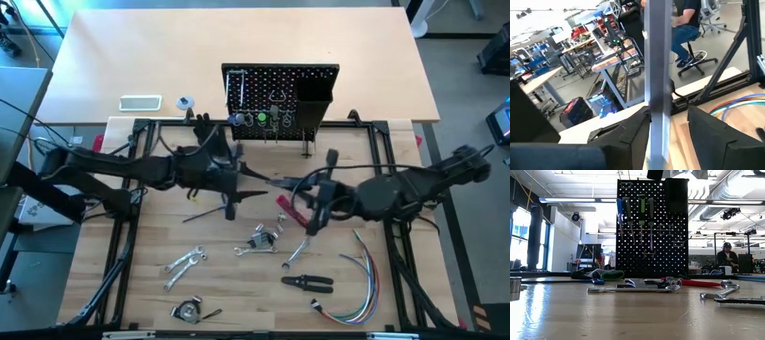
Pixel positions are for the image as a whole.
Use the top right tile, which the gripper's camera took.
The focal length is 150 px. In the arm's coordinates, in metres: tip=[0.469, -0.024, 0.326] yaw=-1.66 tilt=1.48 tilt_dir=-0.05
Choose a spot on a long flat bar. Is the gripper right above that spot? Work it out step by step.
Long flat bar: pixel (658, 85)
Where the gripper would land: (670, 112)
Offset right in the picture ≈ 0.000 m
Offset up in the picture ≈ 0.004 m
Picture right, in the arm's axes = (cos(yaw), sin(yaw)) = (cos(-1.66), sin(-1.66)) = (-0.089, -0.996)
Picture up, in the arm's axes = (-sin(yaw), cos(yaw)) = (0.996, -0.089)
Move = offset right · picture right + offset up · picture up = 0.000 · (-0.089, -0.996) + 0.004 · (0.996, -0.089) = (0.004, 0.000) m
New position = tip + move = (0.469, -0.024) + (0.004, 0.000) = (0.473, -0.024) m
Distance to move = √(0.004² + 0.000²) = 0.004 m
Lined up (within 0.02 m)? 0.004 < 0.02, so yes
